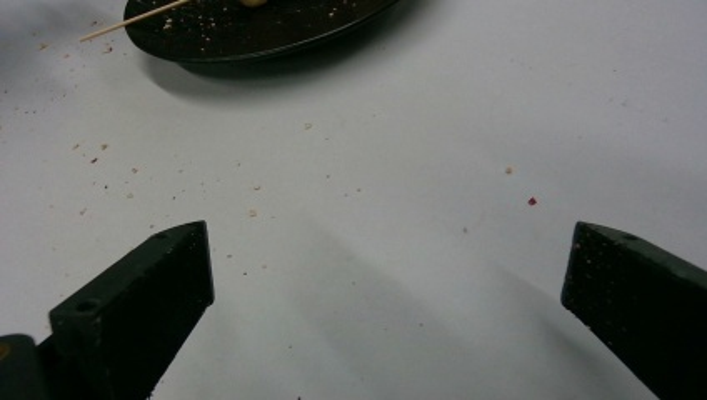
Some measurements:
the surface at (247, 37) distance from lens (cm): 20.0
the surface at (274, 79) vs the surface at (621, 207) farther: surface at (274, 79)
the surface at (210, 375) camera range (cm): 11.5
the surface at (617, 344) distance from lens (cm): 7.1
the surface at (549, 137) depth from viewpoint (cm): 14.4
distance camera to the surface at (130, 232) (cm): 15.6
